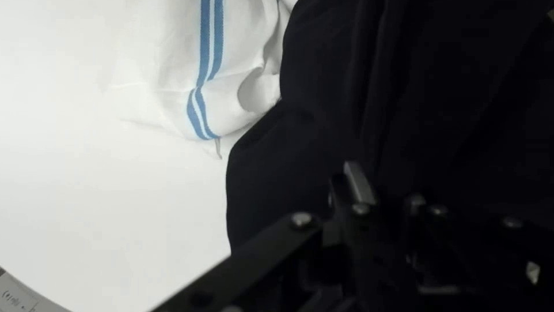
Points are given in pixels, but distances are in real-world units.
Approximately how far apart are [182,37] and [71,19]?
0.20 meters

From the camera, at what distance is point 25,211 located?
0.69 metres

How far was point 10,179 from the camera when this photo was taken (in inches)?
26.28

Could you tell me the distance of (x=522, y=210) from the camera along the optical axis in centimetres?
18.1

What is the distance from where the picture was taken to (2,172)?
2.187 ft

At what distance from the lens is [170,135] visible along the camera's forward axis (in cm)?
55.3

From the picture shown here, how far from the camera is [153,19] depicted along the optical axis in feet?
1.42

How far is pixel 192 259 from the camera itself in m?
0.63

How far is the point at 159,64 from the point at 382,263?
0.40 metres

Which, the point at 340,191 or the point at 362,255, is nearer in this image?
the point at 362,255

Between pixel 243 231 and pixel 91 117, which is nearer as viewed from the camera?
pixel 243 231

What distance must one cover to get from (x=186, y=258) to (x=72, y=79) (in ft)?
0.96

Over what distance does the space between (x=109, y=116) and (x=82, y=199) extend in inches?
5.84

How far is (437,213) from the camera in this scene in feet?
0.42

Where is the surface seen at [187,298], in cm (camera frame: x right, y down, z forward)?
(-1.9, 3.0, 9.1)

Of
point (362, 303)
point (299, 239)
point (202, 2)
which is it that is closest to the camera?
point (362, 303)

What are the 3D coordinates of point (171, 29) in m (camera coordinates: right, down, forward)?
(-0.107, -0.129, 0.433)

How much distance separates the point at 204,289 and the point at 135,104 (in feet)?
1.49

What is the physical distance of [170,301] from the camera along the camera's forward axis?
9.1 cm

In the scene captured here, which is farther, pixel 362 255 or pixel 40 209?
pixel 40 209

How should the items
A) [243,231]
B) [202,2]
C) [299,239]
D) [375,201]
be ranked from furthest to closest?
1. [202,2]
2. [243,231]
3. [375,201]
4. [299,239]

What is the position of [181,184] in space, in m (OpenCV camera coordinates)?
(-0.129, 0.038, 0.577)

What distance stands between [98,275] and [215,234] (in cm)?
23.7
